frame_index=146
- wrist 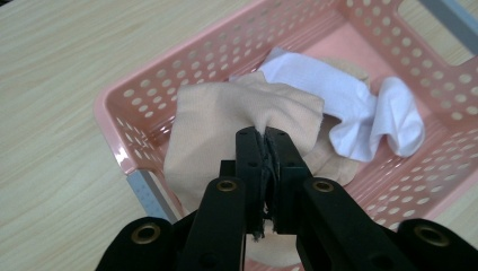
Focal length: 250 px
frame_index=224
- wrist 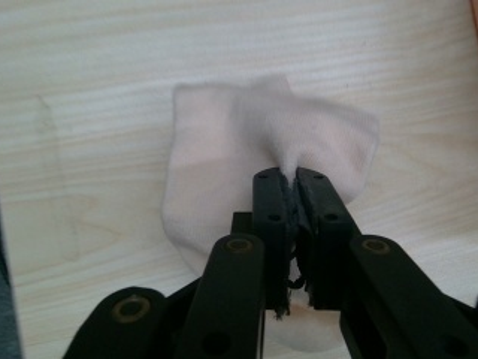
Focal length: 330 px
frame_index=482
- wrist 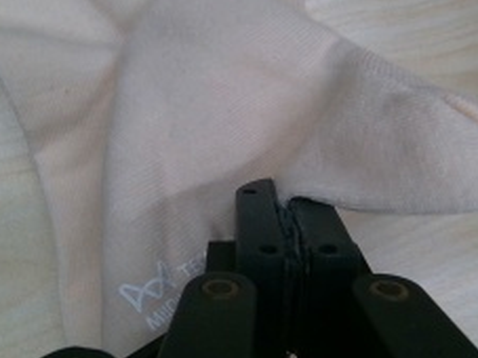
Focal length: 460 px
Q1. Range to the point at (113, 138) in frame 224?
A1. 18.2 centimeters.

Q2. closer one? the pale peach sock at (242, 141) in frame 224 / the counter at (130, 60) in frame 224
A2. The pale peach sock.

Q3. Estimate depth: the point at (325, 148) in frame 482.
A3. 11.4 centimeters.

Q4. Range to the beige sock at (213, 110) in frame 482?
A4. 11.8 centimeters.

